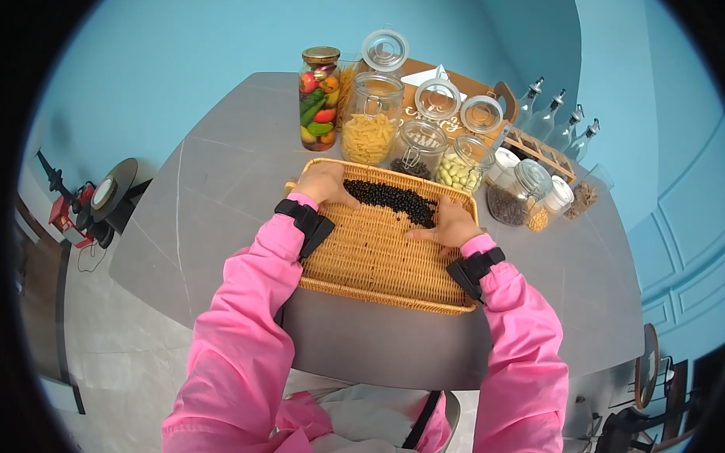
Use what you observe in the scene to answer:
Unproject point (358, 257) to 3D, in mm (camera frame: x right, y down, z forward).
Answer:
(-8, 54, 410)

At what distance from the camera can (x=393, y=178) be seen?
0.473 meters

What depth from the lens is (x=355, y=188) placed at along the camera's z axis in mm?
476

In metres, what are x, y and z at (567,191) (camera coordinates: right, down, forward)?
(0.602, -0.118, 0.513)

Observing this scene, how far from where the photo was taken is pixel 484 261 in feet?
0.936

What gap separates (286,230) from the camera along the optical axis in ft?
0.960

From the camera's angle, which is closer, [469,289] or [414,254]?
[469,289]

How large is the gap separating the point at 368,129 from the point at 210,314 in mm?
429

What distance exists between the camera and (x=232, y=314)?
0.239m

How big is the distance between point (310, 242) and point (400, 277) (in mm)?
164

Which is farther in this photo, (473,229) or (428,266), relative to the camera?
(428,266)

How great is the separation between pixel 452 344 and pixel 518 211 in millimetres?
383

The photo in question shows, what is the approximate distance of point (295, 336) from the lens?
0.332m

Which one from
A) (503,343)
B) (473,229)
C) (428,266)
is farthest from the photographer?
(428,266)

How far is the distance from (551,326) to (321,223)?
1.178ft

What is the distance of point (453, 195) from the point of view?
0.467m

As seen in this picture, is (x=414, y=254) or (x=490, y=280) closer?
(x=490, y=280)

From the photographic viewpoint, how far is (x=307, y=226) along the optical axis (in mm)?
325

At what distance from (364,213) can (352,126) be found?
18.8cm

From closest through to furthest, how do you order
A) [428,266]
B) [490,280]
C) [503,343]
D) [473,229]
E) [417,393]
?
[503,343] → [490,280] → [473,229] → [428,266] → [417,393]

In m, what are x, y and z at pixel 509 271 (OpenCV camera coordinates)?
(0.197, 0.058, 0.273)

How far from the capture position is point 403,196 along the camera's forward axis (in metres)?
0.476

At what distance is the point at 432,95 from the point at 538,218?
39.8 cm
